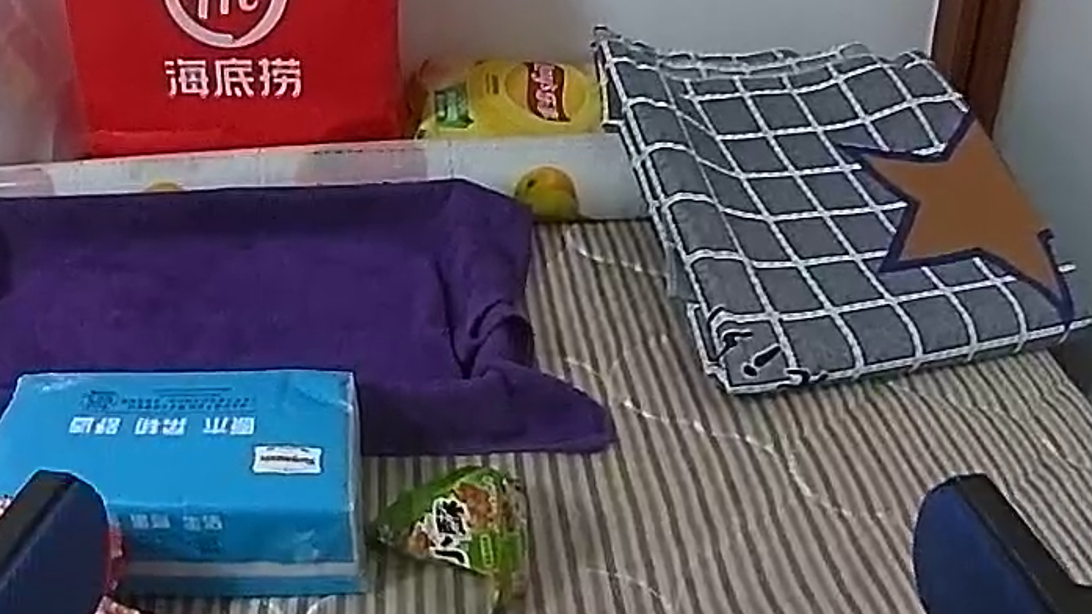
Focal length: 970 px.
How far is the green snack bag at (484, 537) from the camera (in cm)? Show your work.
Physical size ≈ 5.3 cm
Endpoints: (411, 489), (526, 565)
Size in pixels = √((526 − 411)² + (565 − 489)²) = 138 px
Depth = focal length × physical size / size in pixels = 970 × 5.3 / 138 = 37.3 cm
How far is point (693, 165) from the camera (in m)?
0.57
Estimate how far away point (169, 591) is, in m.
0.35
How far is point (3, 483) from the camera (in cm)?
32.6
